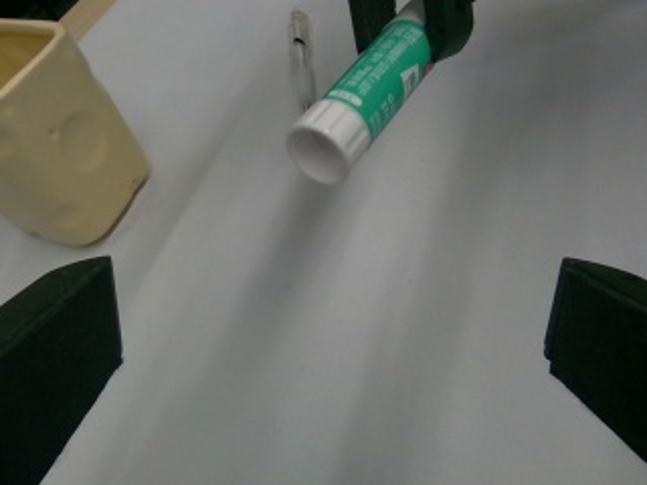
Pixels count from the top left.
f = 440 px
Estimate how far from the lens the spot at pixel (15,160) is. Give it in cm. Roughly 20.6 cm from the viewpoint.
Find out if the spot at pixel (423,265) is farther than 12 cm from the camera Yes.
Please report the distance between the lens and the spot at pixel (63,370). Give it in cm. The spot at pixel (63,370) sits about 6.7 cm away.
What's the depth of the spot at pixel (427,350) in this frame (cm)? Estimated at 21.5 cm.
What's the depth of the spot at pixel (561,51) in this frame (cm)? It's about 32.1 cm away.
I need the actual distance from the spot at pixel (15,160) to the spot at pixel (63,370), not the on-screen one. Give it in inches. Looks like 7.4 in.
